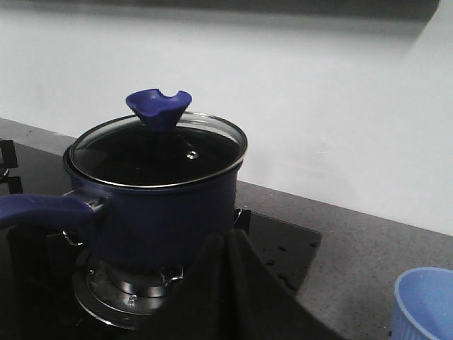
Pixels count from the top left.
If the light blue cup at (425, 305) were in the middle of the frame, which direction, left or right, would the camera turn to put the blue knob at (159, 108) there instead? left
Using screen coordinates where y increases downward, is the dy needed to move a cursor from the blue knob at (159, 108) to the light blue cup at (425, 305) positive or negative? positive
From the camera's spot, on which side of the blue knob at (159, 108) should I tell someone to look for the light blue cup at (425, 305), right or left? right
